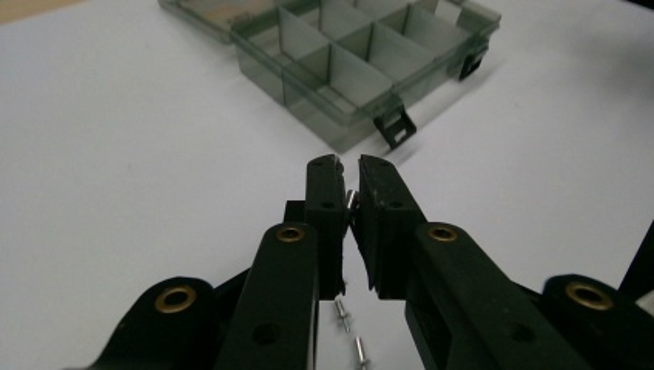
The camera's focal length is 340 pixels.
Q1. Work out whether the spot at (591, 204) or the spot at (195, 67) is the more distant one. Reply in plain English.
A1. Probably the spot at (195, 67).

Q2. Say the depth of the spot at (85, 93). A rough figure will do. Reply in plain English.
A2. 27 centimetres or so.

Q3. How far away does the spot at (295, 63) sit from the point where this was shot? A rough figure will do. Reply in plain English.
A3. It's 24 centimetres away.

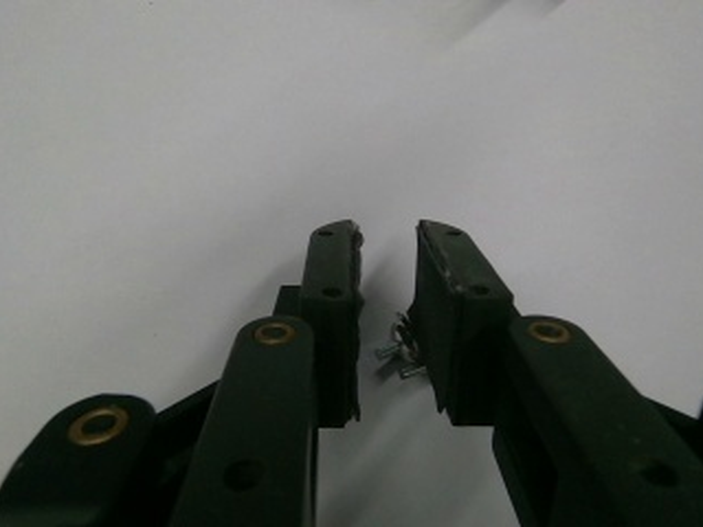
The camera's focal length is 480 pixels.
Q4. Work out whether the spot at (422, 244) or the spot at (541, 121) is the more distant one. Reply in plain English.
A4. Probably the spot at (541, 121).

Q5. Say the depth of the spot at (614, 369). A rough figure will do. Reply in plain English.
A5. 6 centimetres or so.

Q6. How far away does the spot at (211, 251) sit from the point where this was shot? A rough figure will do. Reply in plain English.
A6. It's 12 centimetres away.

